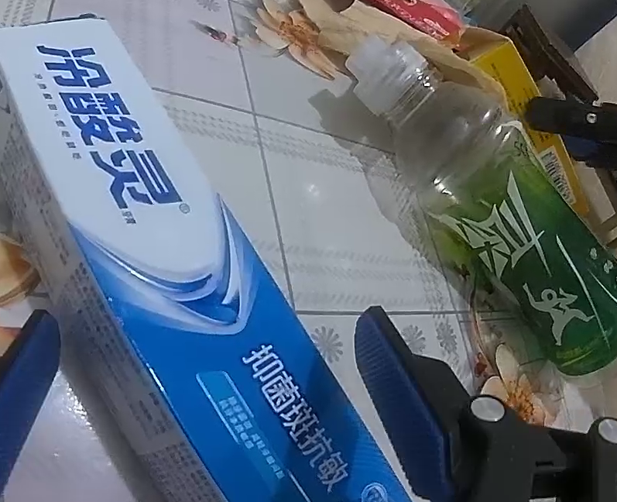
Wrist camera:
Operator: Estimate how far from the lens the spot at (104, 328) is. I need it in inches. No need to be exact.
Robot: Approx. 4 in.
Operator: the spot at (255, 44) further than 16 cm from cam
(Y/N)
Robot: Y.
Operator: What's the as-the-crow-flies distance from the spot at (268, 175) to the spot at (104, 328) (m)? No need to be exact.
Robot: Approx. 0.11 m.
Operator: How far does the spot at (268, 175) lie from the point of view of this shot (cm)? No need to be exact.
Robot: Approx. 20 cm.
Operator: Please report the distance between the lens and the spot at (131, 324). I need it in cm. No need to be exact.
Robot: Approx. 10 cm.
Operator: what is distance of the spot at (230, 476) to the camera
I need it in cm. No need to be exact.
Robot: Approx. 10 cm.
